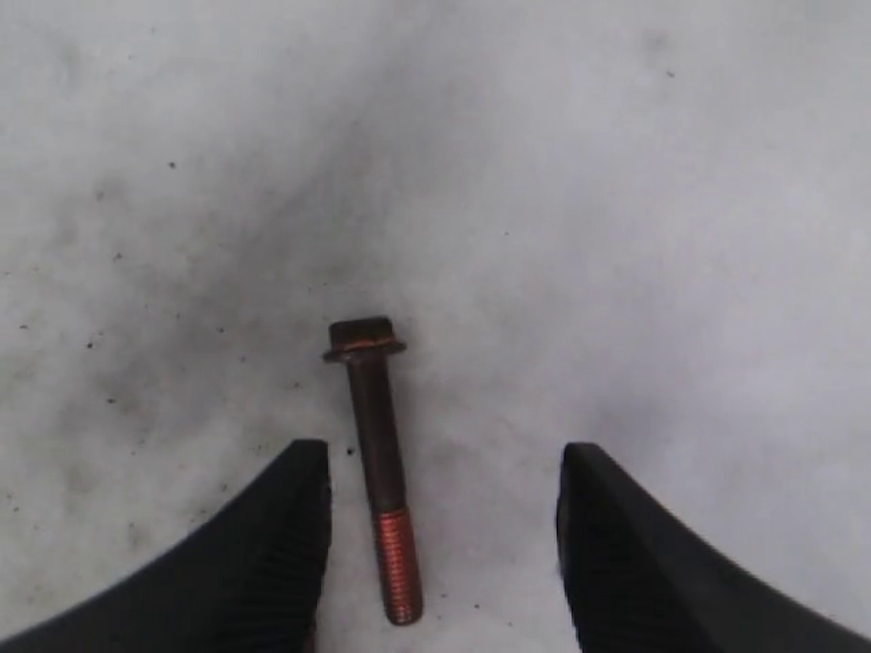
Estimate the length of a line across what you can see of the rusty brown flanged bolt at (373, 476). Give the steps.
Actual size ≈ 6.9 cm
Edges: (362, 319), (382, 604)
Apparent size = √((382 − 362)² + (604 − 319)²) = 286 px
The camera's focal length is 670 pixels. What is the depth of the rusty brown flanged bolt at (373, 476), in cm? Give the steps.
Depth = focal length × actual size / apparent size = 670 × 6.9 / 286 = 16.2 cm
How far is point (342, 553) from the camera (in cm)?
16.5
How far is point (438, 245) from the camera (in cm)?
17.9
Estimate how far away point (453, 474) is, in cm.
17.3
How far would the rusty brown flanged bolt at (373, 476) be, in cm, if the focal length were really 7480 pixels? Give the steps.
Depth = focal length × actual size / apparent size = 7480 × 6.9 / 286 = 180.5 cm
